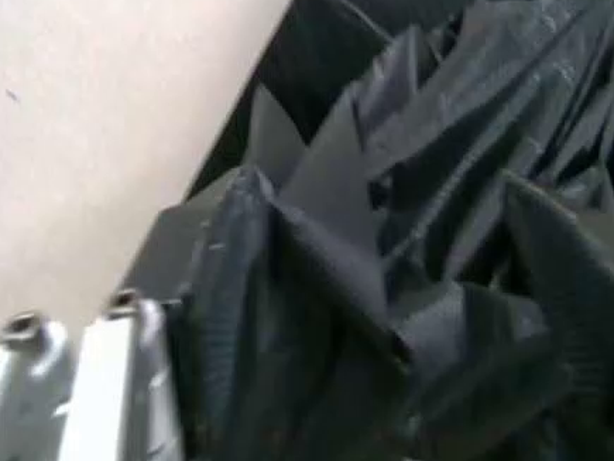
how far away is the surface at <480, 122> from the surface at <85, 103>
=> About 10.3 inches.
Could you estimate how far the surface at <175, 19> is from the camera?
=> About 11.5 inches.
Along the viewing direction, how far away is the surface at <604, 16>?
=> About 6.4 inches.
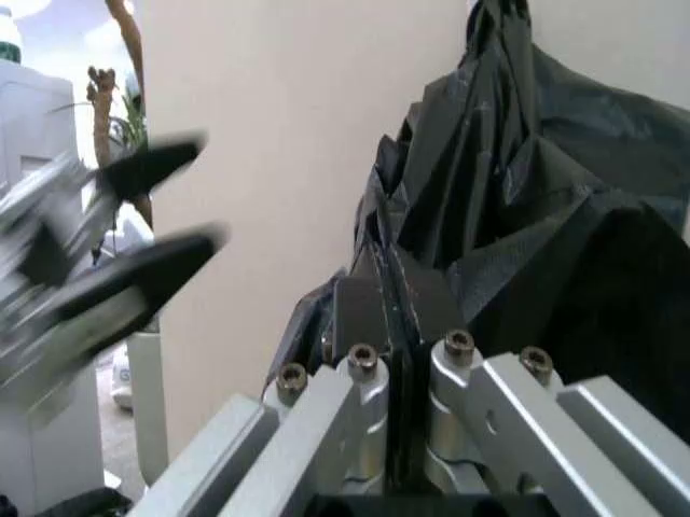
how far away is the surface at <541, 164> from the surface at <118, 396>
=> About 89.8 inches.
Could you estimate how far the surface at <118, 396> is from the camera?
=> About 76.0 inches.
Along the viewing direction, how far away is the surface at <385, 99>?
=> About 14.7 inches.
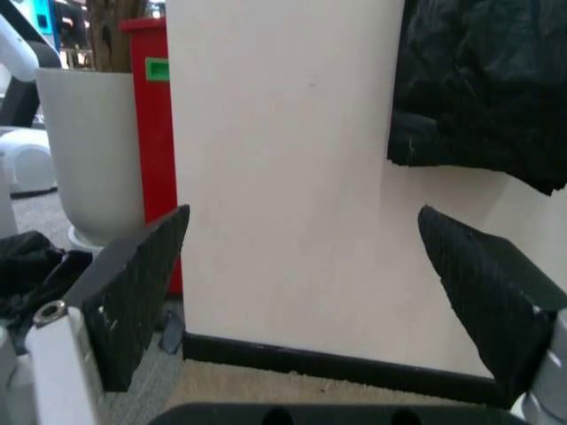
how far away is the surface at <388, 19> from the surface at <19, 121>
=> About 75.5 inches.
Could you estimate how far the surface at <423, 132> is from the camera?
=> About 18.2 inches.
Along the viewing direction, how far away is the surface at <19, 121>?
=> About 60.3 inches.
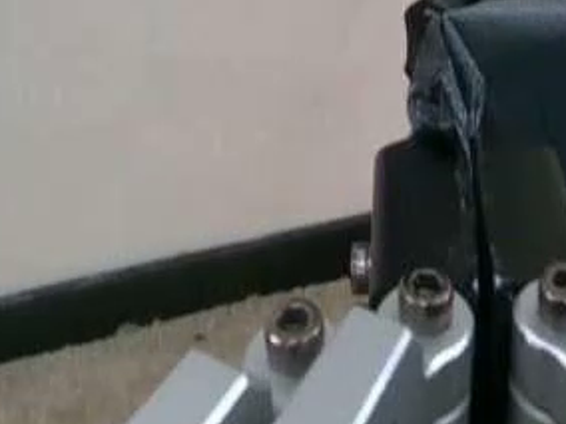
how far away is the surface at <58, 261> from the surface at <4, 68>
=> About 5.8 inches.
Could you estimate how far the surface at <58, 261> is from the camera?
=> About 25.5 inches.
Along the viewing direction, how far away is the surface at <32, 164>?
=> About 23.8 inches.
